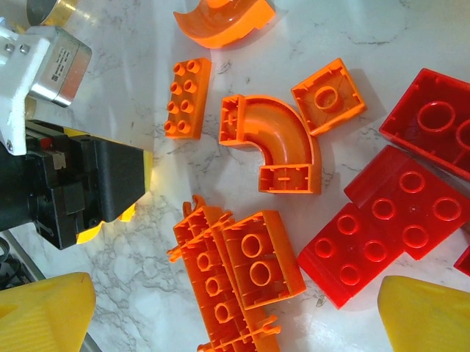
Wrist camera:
The orange curved arch brick located at [275, 147] — depth, in centimeters? Leave out the unit. 17.4
Give the horizontal offset in the image from the fingertips to the orange curved arch brick located at [275, 147]. Report lengths in centimeters. right: 2.3
Does the hand have to go higher or lower in its camera image to point at the orange curved arch brick located at [275, 147]? up
